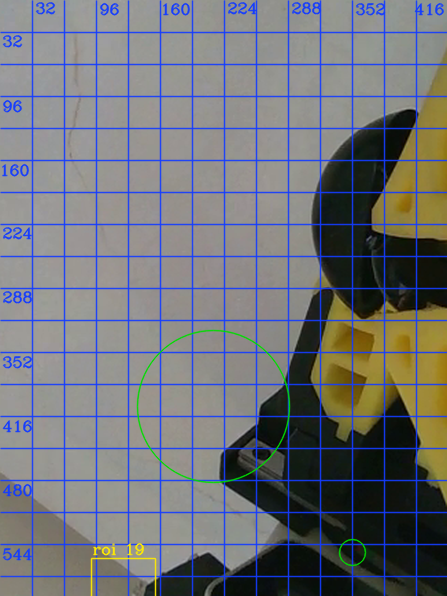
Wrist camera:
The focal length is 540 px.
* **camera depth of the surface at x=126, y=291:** 35.7 centimeters
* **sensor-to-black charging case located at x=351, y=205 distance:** 11.3 centimeters
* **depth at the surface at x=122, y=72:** 27.8 centimeters
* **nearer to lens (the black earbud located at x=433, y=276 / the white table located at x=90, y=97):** the black earbud
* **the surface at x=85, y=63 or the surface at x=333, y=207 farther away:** the surface at x=85, y=63
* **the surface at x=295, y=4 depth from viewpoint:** 22.7 centimeters
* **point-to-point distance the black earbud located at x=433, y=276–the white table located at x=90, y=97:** 25.2 centimeters
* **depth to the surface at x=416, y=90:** 22.5 centimeters
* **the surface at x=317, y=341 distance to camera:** 14.6 centimeters
